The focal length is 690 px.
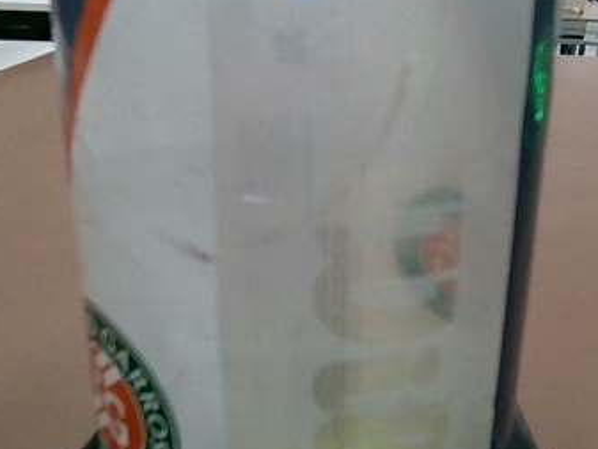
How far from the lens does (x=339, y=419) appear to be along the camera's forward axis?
0.303 feet

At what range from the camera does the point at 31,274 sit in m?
0.39

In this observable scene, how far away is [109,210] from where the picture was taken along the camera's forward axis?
0.09 m

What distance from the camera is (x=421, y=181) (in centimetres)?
8.3

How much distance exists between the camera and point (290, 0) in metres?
0.07

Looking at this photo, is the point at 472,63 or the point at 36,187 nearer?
the point at 472,63

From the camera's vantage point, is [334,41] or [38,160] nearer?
[334,41]

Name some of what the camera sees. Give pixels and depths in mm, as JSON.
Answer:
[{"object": "tube", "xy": [306, 162], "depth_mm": 82}]

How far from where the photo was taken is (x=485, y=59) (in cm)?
8.0

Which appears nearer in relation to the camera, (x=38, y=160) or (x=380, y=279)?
(x=380, y=279)

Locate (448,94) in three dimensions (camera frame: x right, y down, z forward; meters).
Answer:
(0.018, -0.015, 0.080)

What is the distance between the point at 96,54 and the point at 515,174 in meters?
0.05

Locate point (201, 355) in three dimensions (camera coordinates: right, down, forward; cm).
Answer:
(-1.3, 1.7, 9.3)

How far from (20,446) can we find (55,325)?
0.280 ft

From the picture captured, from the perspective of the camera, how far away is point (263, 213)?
85 mm

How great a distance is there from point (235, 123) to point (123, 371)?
4.1 centimetres

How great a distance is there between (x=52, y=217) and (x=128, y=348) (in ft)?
1.30

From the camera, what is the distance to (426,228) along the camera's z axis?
0.09 meters
